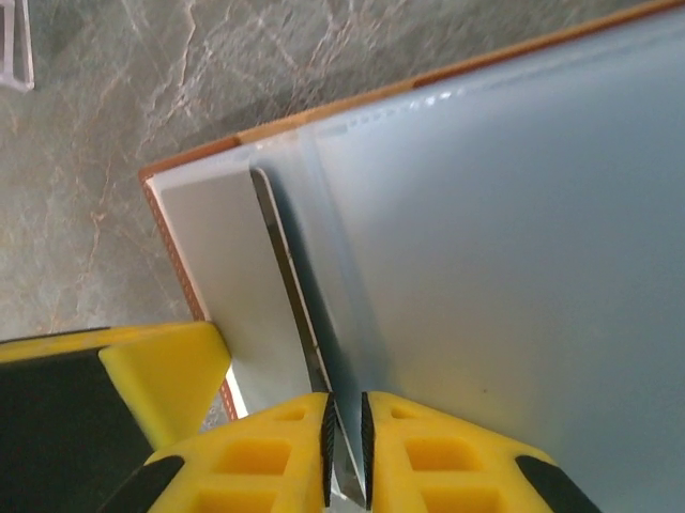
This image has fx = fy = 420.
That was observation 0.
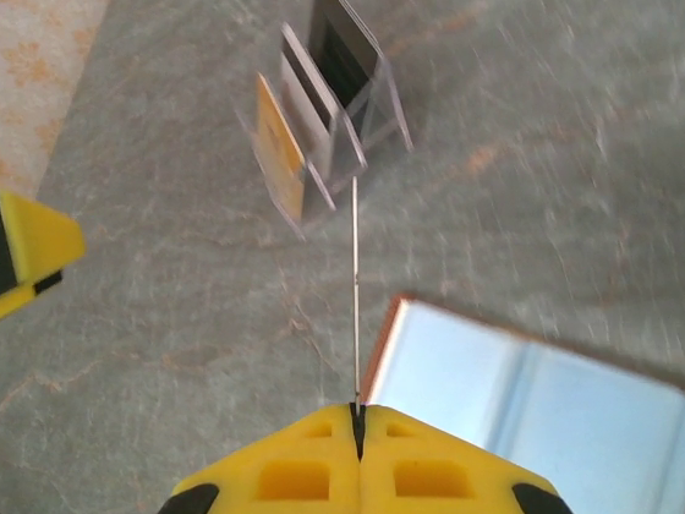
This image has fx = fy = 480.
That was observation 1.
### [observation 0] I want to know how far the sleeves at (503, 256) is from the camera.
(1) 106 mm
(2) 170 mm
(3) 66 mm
(3)

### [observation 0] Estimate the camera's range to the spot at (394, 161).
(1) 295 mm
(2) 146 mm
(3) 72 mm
(3)

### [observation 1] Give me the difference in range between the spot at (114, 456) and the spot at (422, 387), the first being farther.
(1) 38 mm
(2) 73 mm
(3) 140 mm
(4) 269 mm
(3)

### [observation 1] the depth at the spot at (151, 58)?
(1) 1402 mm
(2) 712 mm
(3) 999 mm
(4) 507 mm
(4)

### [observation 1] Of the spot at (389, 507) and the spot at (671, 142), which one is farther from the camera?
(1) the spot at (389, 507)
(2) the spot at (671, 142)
(2)

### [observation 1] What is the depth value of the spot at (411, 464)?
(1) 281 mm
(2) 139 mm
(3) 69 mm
(3)

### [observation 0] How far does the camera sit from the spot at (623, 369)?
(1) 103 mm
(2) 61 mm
(2)

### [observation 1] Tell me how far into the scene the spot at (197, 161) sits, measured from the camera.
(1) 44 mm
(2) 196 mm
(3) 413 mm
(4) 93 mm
(3)

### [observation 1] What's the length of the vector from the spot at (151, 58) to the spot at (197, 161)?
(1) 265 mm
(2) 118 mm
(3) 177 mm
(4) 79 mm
(3)

